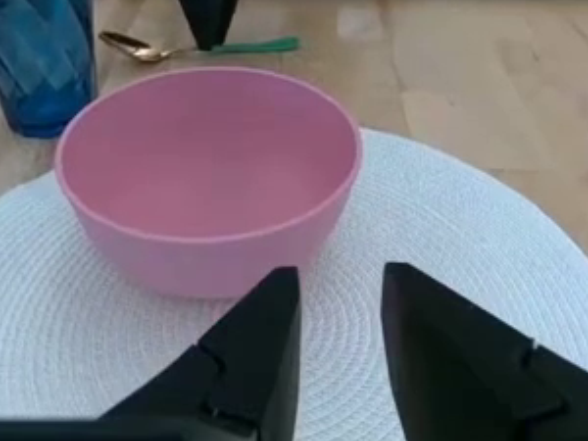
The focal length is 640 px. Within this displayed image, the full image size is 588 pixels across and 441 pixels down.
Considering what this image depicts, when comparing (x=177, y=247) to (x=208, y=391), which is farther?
(x=177, y=247)

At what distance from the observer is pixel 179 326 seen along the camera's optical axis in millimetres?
315

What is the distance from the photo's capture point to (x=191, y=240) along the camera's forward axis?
0.858 feet

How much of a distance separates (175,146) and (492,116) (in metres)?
0.24

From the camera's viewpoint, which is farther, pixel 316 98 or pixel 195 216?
pixel 195 216

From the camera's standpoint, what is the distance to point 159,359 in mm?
300

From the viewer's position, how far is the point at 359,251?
0.36m

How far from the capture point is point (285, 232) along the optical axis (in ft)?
0.88

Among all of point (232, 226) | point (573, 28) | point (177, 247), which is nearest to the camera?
point (177, 247)

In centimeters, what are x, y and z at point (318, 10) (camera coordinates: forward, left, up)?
(61.4, -2.4, 20.6)

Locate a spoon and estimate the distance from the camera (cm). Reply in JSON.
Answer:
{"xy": [261, 46], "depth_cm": 55.1}

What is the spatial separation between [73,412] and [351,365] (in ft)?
0.41

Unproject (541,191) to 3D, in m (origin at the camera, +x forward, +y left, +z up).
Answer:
(0.408, -0.158, 0.019)

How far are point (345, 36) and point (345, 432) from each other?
39.1 cm

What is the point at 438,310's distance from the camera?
0.09 metres

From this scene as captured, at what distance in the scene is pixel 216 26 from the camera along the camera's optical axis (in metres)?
0.52

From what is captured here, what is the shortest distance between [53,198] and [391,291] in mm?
325

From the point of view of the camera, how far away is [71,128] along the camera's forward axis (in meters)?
0.33
